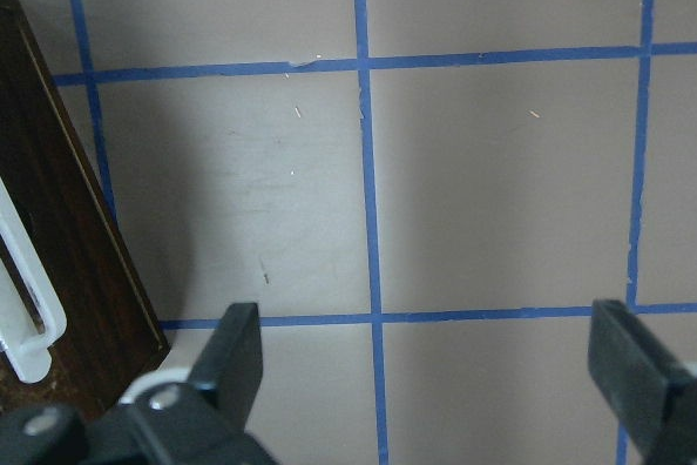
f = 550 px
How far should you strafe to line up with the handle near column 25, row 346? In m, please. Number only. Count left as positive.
0.241

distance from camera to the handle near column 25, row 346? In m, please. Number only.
0.343

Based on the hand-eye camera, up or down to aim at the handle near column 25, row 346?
down

